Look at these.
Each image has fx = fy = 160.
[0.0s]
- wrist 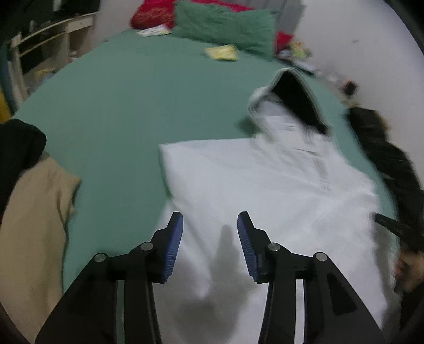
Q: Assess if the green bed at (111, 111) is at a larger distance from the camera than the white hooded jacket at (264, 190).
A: yes
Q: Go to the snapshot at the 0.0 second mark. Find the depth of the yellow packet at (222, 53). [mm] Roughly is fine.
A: The depth is 467 millimetres.
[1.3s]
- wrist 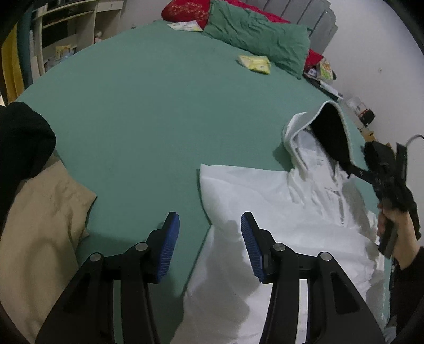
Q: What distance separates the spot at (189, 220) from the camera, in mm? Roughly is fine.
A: That's 147 millimetres.
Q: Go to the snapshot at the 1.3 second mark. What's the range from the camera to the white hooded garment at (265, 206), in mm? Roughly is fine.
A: It's about 171 millimetres away.
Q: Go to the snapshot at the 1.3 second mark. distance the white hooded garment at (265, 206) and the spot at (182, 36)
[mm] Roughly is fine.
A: They're about 761 millimetres apart.
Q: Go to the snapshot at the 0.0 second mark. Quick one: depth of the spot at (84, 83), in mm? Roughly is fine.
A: Approximately 250 millimetres.
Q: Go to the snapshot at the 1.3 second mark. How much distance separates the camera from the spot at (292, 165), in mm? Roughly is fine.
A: Somewhere near 239 millimetres.
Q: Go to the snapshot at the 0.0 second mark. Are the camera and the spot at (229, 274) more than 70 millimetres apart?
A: yes
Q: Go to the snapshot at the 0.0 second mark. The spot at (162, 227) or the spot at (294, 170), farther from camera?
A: The farther one is the spot at (294, 170).
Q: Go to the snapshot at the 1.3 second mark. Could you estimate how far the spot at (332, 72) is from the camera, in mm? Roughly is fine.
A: It's about 832 millimetres away.
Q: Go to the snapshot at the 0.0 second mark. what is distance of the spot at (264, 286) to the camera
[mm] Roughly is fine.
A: The camera is 120 millimetres from the spot at (264, 286).
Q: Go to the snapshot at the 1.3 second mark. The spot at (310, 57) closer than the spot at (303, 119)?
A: no
